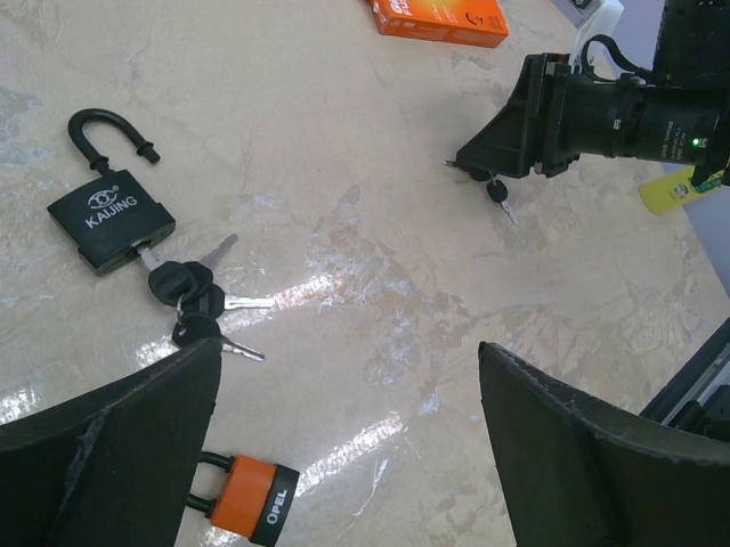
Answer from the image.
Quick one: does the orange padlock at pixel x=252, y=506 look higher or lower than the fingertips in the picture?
Lower.
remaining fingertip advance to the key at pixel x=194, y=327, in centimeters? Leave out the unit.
8.9
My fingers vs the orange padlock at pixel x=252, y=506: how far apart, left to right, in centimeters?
6.4 left
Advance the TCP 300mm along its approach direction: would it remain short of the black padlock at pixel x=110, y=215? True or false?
False.
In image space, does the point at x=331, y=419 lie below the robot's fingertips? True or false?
True.
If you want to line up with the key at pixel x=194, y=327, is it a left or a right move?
left
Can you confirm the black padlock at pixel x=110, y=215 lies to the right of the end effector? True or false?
False.
